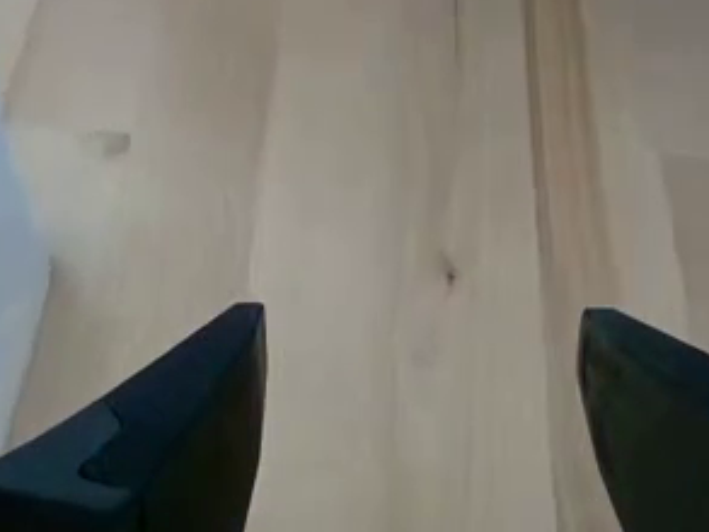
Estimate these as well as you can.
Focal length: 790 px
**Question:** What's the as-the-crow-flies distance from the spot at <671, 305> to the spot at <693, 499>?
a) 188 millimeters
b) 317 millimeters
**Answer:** a

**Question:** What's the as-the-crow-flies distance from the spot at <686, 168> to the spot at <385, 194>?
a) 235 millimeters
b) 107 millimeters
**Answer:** b

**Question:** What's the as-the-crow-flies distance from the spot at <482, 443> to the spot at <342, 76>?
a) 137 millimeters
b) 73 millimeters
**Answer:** a

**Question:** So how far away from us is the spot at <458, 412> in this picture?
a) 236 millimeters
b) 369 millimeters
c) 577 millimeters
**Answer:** a

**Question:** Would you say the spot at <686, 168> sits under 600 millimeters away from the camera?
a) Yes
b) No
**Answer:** a

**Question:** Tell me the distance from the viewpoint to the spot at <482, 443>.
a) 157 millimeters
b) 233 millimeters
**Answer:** b

